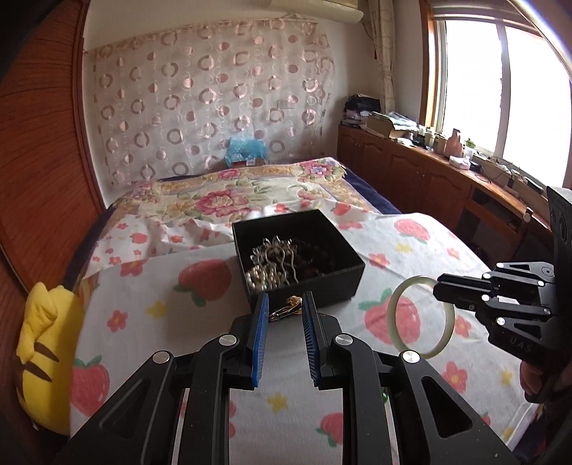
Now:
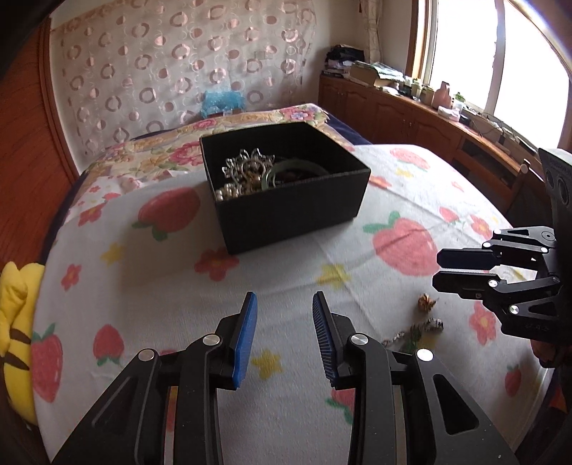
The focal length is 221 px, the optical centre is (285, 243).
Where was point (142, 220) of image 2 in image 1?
[181, 284]
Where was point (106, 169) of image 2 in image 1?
[133, 207]
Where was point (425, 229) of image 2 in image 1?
[412, 303]
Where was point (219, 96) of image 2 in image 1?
[243, 144]
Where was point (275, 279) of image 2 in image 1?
[287, 345]
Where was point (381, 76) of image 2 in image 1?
[396, 127]
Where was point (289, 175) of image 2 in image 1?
[302, 262]
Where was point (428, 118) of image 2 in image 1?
[440, 168]
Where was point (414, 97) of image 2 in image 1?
[427, 147]
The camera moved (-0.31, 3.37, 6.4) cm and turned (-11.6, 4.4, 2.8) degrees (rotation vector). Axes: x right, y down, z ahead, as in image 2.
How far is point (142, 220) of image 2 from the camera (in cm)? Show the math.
Same point in image 1: (181, 284)
Lens distortion: too large to triangulate
Depth ≈ 20.2 cm
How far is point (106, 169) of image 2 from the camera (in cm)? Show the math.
Same point in image 1: (133, 207)
Lens distortion: too large to triangulate
Depth ≈ 74.8 cm
